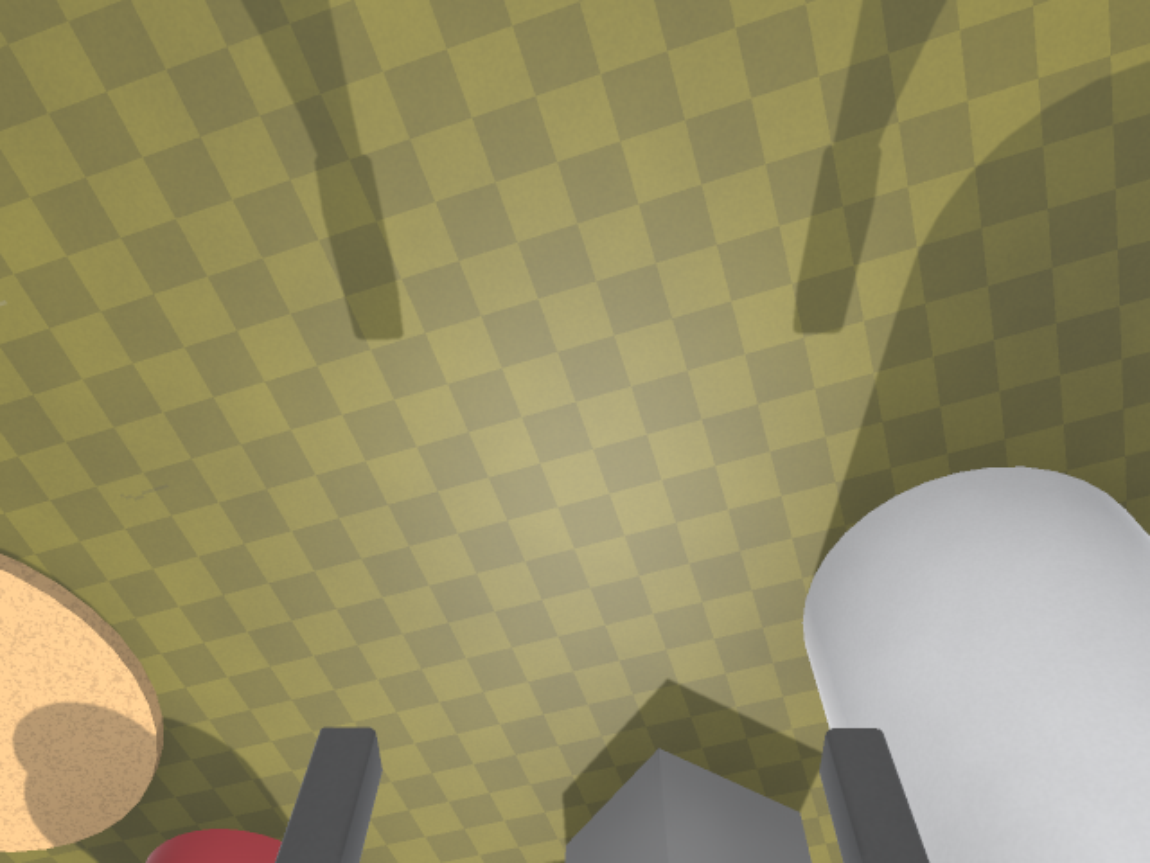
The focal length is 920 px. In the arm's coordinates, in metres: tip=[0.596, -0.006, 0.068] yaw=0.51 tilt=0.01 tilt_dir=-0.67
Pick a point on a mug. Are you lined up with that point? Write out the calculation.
Mug: at (998, 662)
Spot straight below the gripper: (596, 505)
Gap right in the picture ≈ 0.063 m
Gap up in the picture ≈ 0.004 m
Picture right, in the arm's axes = (cos(yaw), sin(yaw)) = (cos(0.51), sin(0.51)) = (0.873, 0.488)
Picture up, in the arm's axes = (-sin(yaw), cos(yaw)) = (-0.488, 0.873)
Move = gap right * picture right + gap up * picture up = 0.063 * (0.873, 0.488) + 0.004 * (-0.488, 0.873) = (0.053, 0.034) m
Goal = tip + move = (0.596, -0.006) + (0.053, 0.034) = (0.649, 0.028) m
Length of the move = sqrt(0.053^2 + 0.034^2) = 0.063 m
Lined up (within 0.02 m)? 0.063 >= 0.02, so no
